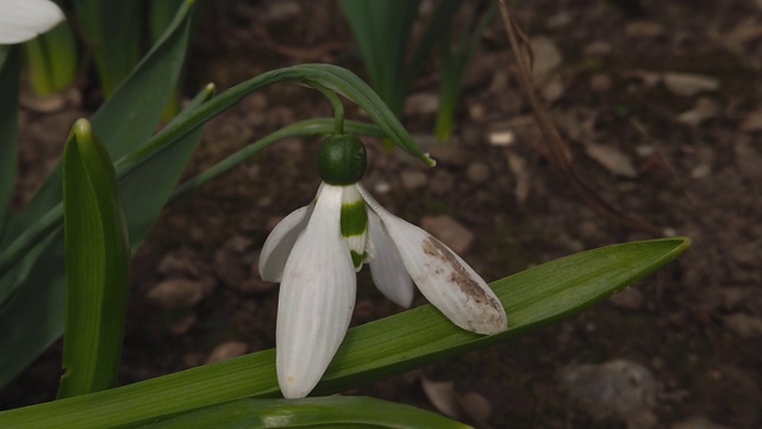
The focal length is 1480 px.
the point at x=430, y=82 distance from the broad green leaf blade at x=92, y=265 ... 184 millimeters
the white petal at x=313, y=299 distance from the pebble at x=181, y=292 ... 101 millimeters
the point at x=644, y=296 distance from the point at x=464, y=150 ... 66 millimeters
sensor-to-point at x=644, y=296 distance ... 262 millimeters
